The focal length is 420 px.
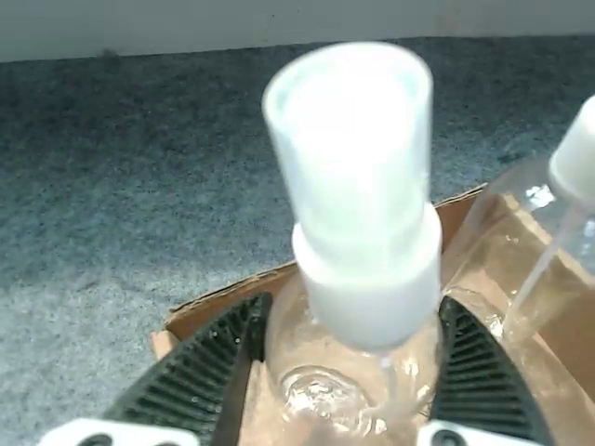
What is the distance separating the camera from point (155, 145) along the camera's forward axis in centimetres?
24.3

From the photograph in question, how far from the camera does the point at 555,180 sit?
101 mm

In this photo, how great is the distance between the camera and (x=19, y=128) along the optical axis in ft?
0.803

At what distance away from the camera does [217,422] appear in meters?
0.082

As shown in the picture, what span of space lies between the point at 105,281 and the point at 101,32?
0.175 meters

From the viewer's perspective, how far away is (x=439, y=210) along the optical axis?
17.6cm

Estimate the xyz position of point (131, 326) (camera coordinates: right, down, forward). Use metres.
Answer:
(-0.077, 0.045, 0.183)

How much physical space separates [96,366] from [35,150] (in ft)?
0.443

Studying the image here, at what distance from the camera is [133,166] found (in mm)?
233

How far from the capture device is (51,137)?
24.2 centimetres

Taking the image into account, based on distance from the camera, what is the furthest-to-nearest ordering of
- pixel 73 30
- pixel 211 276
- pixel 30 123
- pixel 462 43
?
pixel 462 43 → pixel 73 30 → pixel 30 123 → pixel 211 276

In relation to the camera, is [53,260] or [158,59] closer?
[53,260]

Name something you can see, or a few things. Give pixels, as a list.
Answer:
- clear bottle (350, 371)

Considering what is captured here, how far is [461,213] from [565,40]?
0.773ft

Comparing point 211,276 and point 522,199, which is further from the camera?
point 211,276

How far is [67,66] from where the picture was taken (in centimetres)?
27.7

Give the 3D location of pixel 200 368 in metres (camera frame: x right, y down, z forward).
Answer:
(-0.024, 0.032, 0.093)
